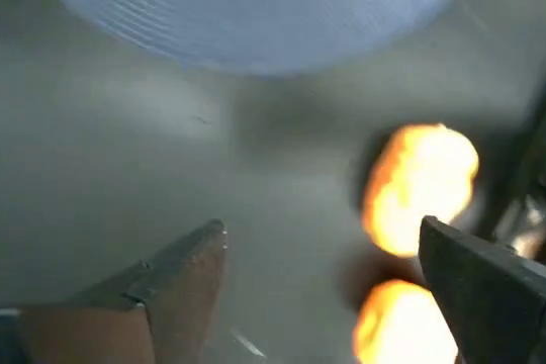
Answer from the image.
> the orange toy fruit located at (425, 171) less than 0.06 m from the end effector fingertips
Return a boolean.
false
